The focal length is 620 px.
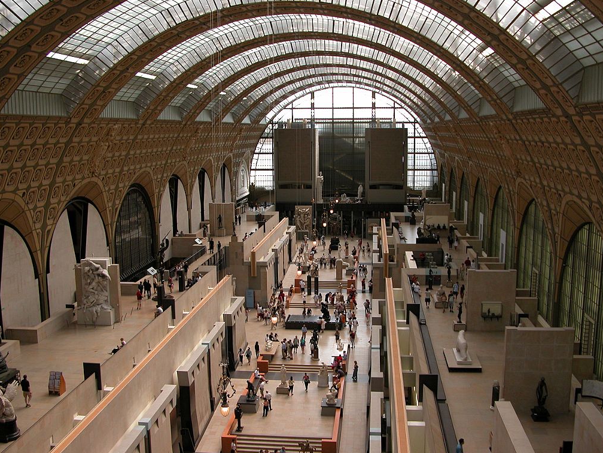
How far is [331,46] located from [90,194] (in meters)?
21.4

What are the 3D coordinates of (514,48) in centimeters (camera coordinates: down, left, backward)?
(-587, -700, -2034)

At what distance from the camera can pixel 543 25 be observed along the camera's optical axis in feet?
60.0

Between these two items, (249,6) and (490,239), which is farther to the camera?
(490,239)

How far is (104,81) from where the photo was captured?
91.6 feet

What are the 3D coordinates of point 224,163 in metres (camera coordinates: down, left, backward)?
(-6.85, 8.37, -67.09)

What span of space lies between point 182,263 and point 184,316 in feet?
27.6

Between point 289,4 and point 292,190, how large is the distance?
39732 mm

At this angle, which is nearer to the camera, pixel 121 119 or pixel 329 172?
pixel 121 119

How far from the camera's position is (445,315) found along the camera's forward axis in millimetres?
25863

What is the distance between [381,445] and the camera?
20.1 meters

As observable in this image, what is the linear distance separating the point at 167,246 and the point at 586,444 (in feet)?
123

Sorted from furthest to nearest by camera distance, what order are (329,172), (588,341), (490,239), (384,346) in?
(329,172), (490,239), (384,346), (588,341)

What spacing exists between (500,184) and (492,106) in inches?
423

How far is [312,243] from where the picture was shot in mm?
53461

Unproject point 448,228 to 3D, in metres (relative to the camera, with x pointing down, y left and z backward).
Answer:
(0.14, -11.16, -46.83)

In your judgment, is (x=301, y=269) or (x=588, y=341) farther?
(x=301, y=269)

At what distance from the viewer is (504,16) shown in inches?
777

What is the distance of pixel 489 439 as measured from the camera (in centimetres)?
1505

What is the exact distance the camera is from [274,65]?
52625mm

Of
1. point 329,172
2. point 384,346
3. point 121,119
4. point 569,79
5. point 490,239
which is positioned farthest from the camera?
point 329,172

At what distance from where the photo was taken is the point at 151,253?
44.5 m

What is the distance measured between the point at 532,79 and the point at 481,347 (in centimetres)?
931
